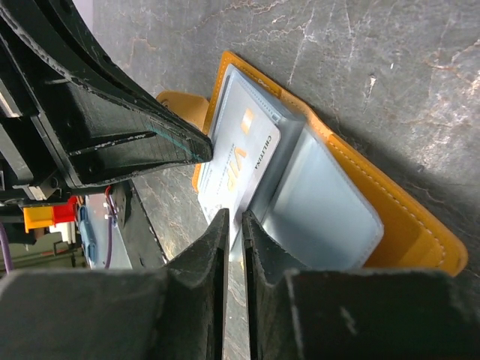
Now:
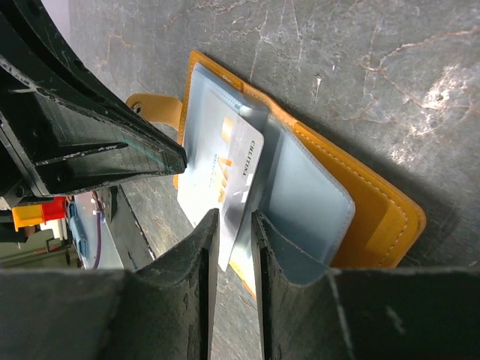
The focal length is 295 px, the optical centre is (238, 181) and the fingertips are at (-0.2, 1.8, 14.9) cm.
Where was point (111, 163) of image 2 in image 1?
[139, 154]
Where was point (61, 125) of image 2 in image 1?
[92, 116]
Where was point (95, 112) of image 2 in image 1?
[125, 100]
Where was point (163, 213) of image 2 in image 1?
[181, 219]
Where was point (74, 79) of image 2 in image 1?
[104, 72]
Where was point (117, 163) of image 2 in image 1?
[145, 153]
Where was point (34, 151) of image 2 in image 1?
[67, 141]
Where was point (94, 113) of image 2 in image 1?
[124, 101]
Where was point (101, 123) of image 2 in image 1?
[131, 111]
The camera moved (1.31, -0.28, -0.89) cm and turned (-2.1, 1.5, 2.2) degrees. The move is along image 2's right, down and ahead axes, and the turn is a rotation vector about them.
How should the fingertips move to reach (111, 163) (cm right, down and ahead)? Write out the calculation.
Match in image 1: (139, 154)
Lens distortion: too large to triangulate
Estimated depth ≈ 17.5 cm
Right of the camera = (x - centre x) * depth / focal length = (111 - 238) * 17.5 / 295 = -7.5 cm
Down from the camera = (y - centre y) * depth / focal length = (163 - 181) * 17.5 / 295 = -1.1 cm
Offset = (right, down, depth) - fingertips = (-7.5, -1.1, 17.5) - (-0.2, 1.8, 14.9) = (-7.3, -2.9, 2.6) cm
Would the fingertips close on that exact spot? no
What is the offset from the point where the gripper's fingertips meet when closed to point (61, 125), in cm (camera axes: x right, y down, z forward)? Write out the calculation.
Match in image 1: (92, 116)
Lens distortion: too large to triangulate
Estimated depth ≈ 15.8 cm
Right of the camera = (x - centre x) * depth / focal length = (61 - 238) * 15.8 / 295 = -9.5 cm
Down from the camera = (y - centre y) * depth / focal length = (125 - 181) * 15.8 / 295 = -3.0 cm
Offset = (right, down, depth) - fingertips = (-9.5, -3.0, 15.8) - (-0.2, 1.8, 14.9) = (-9.3, -4.8, 0.9) cm
Would the fingertips close on that exact spot? no
